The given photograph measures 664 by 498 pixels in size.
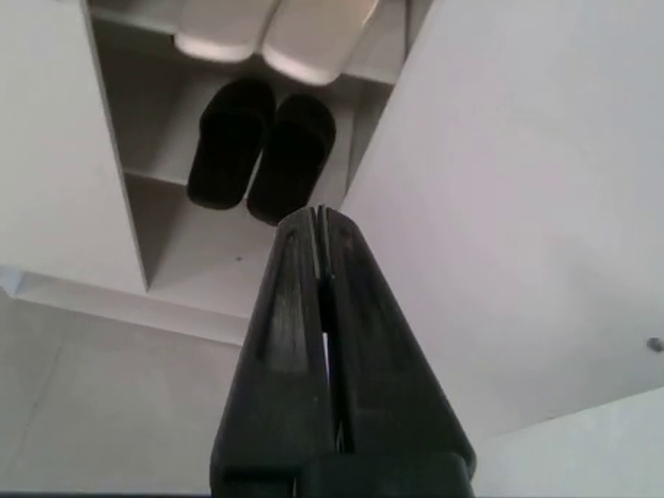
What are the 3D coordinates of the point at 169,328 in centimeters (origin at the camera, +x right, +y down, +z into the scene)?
(-32.5, 15.7, 92.2)

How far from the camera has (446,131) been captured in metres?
0.373

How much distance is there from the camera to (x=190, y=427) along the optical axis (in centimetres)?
87.9

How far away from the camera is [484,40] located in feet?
1.013

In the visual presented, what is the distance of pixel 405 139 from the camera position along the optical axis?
1.260 ft

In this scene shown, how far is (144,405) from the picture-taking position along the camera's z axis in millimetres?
885

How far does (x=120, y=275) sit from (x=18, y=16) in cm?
35.3

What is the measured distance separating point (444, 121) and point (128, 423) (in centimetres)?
80.1

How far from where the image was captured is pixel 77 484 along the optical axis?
2.612 ft

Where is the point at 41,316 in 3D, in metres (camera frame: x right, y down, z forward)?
(-0.603, 0.140, 0.932)

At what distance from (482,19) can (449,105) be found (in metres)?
0.065

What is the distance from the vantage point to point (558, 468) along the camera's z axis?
3.085ft

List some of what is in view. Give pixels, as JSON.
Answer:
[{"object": "door panel", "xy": [548, 207]}]

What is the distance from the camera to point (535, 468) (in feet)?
3.066

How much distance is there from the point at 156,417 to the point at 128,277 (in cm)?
39.7
